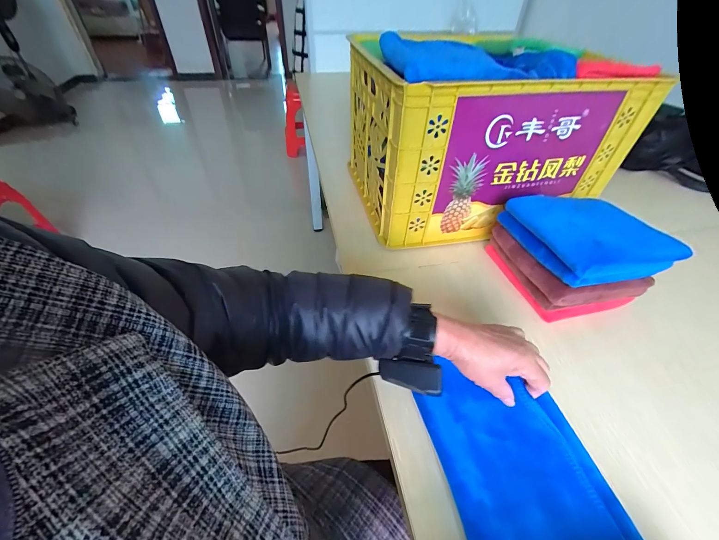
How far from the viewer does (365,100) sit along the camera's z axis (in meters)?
0.659

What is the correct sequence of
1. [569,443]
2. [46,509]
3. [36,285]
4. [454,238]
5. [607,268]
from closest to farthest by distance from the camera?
[46,509], [36,285], [569,443], [607,268], [454,238]

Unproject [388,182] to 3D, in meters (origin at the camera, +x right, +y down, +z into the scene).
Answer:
(0.050, -0.150, 0.537)

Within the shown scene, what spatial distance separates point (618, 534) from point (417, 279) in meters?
0.395

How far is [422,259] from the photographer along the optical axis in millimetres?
594

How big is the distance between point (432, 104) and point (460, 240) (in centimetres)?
28.4

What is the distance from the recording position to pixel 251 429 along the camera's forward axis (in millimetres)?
200

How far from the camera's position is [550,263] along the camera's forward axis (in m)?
0.454

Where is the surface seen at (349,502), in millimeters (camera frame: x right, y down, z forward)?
(-14, 311, 419)

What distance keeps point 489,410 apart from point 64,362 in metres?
0.389

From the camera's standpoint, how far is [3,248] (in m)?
0.144

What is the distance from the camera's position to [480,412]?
1.213ft

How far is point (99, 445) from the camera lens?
0.127 m

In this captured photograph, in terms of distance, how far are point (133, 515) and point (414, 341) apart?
0.859ft

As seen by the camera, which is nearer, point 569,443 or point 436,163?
point 569,443

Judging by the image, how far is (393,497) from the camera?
0.433m

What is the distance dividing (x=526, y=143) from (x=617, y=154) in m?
0.218

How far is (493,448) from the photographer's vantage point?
34.5cm

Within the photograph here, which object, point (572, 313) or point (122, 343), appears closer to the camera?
point (122, 343)

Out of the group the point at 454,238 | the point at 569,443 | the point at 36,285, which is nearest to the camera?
the point at 36,285

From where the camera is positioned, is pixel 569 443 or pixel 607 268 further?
pixel 607 268

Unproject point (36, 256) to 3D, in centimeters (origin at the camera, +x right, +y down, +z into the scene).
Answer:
(-15.5, -0.6, 15.0)

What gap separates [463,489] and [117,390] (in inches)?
12.34
